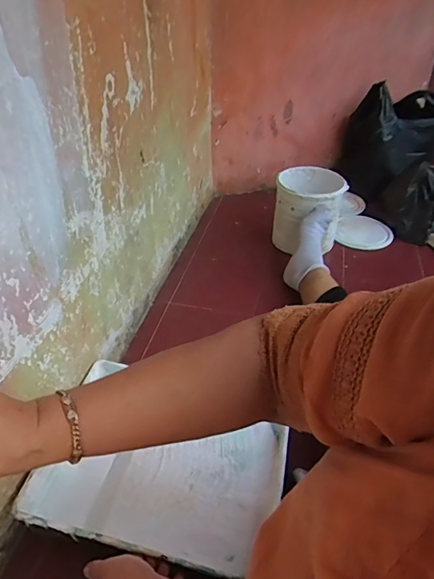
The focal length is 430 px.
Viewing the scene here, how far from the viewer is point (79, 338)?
0.699m

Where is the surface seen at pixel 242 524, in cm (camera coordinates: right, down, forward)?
(3.6, 33.1, 60.2)

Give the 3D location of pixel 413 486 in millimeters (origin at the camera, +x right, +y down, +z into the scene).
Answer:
(114, 114, 247)

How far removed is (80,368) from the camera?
0.717 m

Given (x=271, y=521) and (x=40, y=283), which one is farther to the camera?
(x=40, y=283)

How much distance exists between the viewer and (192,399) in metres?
0.329

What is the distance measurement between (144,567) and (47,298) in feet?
1.163

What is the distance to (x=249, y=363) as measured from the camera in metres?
0.347

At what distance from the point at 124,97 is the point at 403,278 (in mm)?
791

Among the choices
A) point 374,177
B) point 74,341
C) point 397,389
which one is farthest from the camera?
point 374,177

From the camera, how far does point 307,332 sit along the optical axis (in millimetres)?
330

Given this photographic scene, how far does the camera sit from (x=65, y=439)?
30.4cm

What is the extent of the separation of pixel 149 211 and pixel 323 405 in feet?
2.293

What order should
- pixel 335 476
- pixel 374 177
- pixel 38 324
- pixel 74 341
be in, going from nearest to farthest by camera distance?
pixel 335 476, pixel 38 324, pixel 74 341, pixel 374 177

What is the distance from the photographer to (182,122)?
104.1 cm

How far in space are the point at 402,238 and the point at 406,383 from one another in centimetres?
109.0

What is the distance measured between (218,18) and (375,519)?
1.160 meters

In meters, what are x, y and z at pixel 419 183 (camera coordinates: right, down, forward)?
(0.567, -0.297, 1.196)

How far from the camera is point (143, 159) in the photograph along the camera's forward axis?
2.785 feet

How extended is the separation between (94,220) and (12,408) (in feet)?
1.454

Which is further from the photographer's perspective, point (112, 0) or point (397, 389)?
point (112, 0)

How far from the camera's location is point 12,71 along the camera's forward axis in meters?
0.465

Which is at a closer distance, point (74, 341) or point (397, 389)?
point (397, 389)
